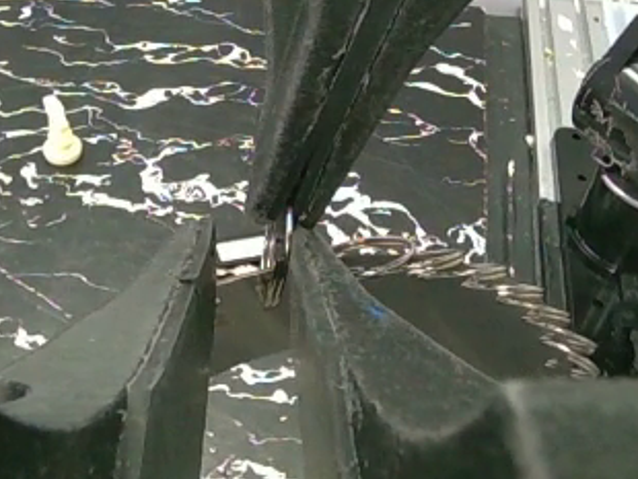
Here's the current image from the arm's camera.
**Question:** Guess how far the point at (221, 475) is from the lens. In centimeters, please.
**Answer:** I'd estimate 38.5 cm.

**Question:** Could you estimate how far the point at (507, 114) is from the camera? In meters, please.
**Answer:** It's 0.592 m away.

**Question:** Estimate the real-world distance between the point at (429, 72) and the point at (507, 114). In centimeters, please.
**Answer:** Approximately 6.5 cm.

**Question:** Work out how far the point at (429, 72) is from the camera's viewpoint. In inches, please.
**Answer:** Its depth is about 23.7 in.

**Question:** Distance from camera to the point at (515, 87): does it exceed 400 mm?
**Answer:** yes

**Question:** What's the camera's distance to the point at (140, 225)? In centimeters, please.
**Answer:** The camera is 47.8 cm from the point at (140, 225).

